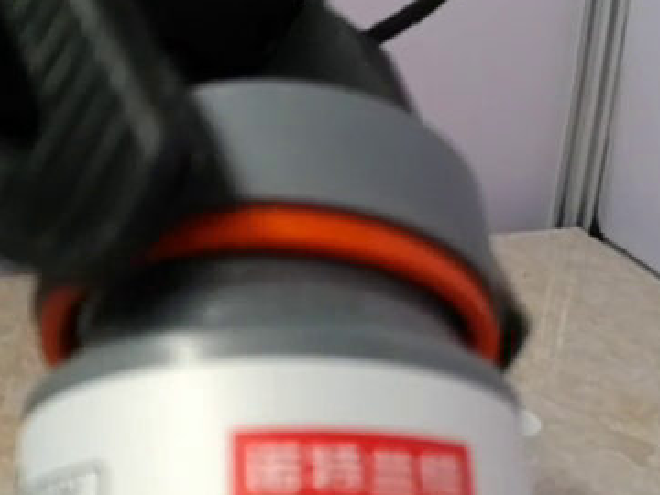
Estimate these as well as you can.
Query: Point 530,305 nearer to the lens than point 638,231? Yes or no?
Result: yes
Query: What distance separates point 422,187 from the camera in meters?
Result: I'd estimate 0.117m.
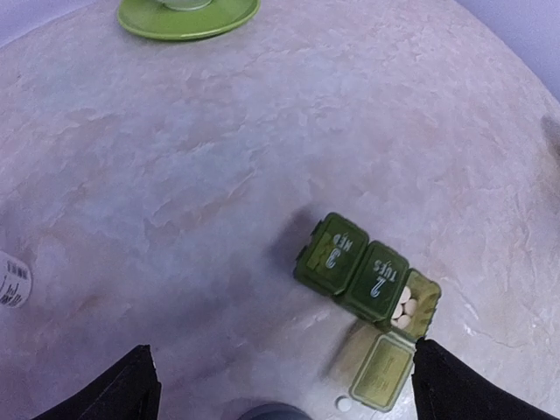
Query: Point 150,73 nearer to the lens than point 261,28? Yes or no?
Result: yes
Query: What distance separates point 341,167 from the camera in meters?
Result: I'd estimate 0.218m.
